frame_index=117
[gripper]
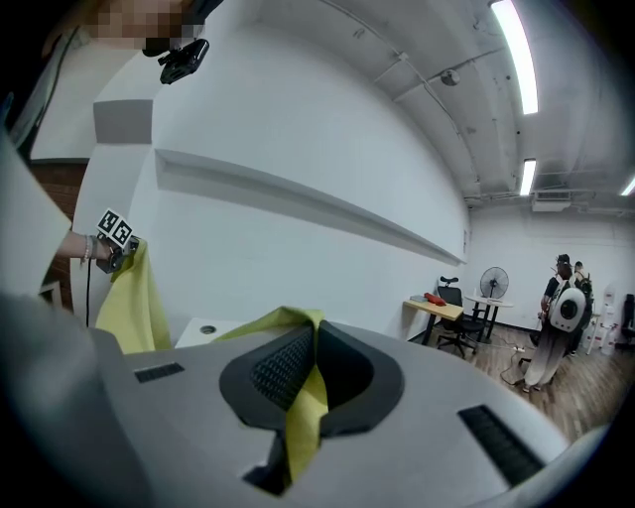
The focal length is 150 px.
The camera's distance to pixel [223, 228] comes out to 71.9 cm.
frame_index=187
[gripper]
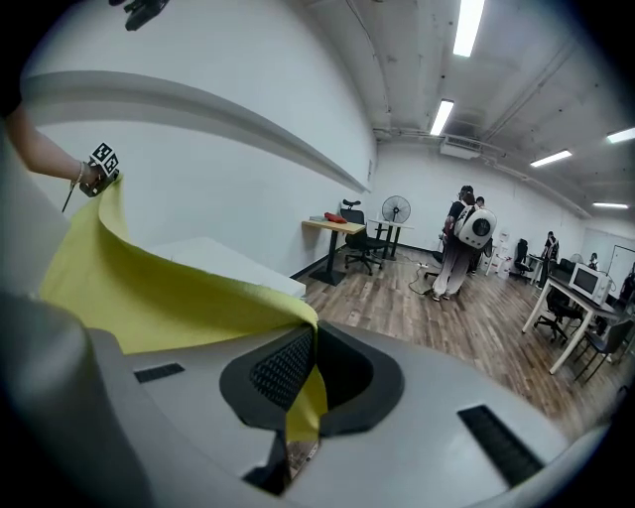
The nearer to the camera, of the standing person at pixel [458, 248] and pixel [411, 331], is pixel [411, 331].
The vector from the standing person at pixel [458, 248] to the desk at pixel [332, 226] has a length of 154.8 cm.
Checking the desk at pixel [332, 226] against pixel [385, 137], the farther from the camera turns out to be pixel [385, 137].
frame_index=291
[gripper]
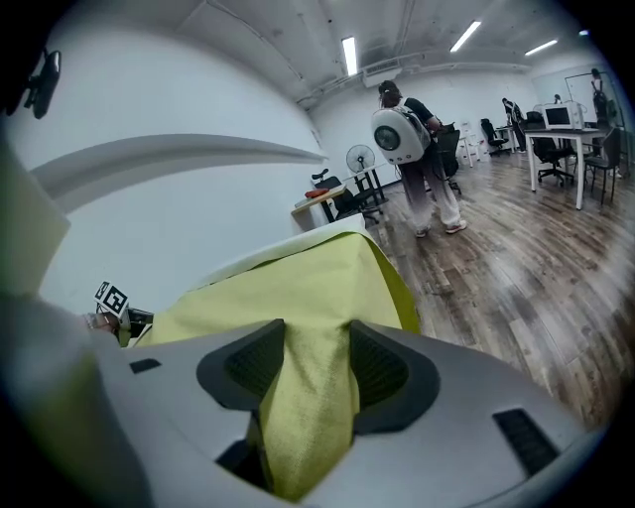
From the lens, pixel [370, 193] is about 212.7 cm away.
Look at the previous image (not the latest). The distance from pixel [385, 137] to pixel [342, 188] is 267.6 cm.
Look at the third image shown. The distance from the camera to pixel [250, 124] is 108.0 cm.
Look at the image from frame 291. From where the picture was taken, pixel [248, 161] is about 118.8 cm away.
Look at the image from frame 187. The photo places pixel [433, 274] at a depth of 211.4 cm.
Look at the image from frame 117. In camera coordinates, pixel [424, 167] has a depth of 151.8 cm.
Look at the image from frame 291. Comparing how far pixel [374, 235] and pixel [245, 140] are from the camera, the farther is pixel [374, 235].
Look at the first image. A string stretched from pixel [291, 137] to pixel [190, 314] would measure 113.0 cm.
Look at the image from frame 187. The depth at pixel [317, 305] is 142.9 cm.
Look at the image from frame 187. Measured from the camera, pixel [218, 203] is 82.3 cm away.
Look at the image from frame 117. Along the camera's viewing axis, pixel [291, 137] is 71.3 cm out.
